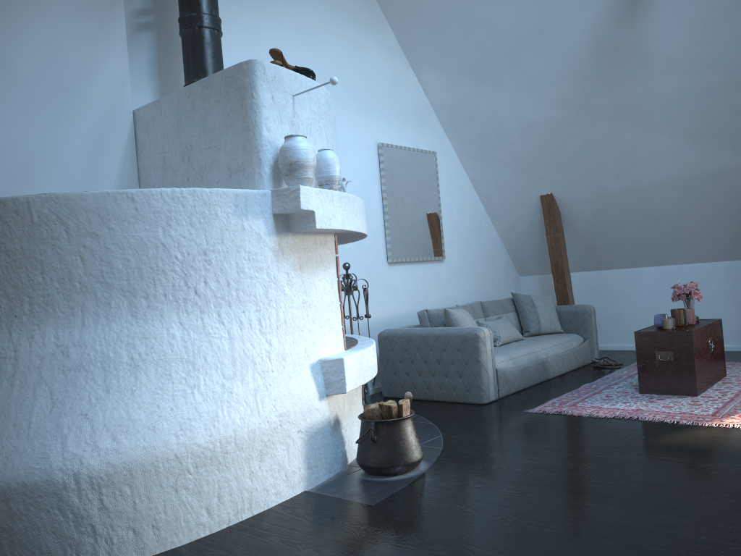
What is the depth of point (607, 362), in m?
6.494
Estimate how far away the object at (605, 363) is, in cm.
639.8
